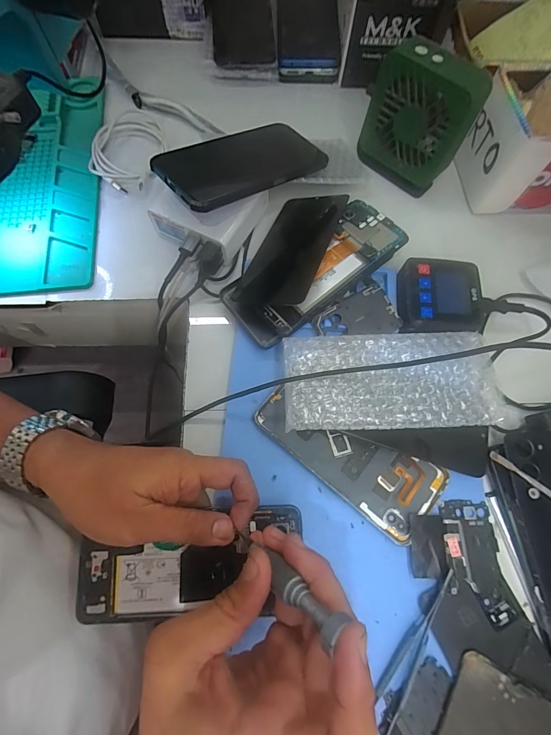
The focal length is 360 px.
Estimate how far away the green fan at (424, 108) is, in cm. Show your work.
Opposite edges: (452, 52), (380, 175)
Real size ~ 14.5 cm
Size in the image = sqrt((452 - 380)**2 + (175 - 52)**2) = 143 px
Distance = focal length * real size / size in the image = 360 * 14.5 / 143 = 36.5 cm
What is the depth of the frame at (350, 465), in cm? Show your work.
Opposite edges: (263, 401), (428, 512)
Real size ~ 16.9 cm
Size in the image = sqrt((428 - 263)**2 + (512 - 401)**2) = 199 px
Distance = focal length * real size / size in the image = 360 * 16.9 / 199 = 30.6 cm
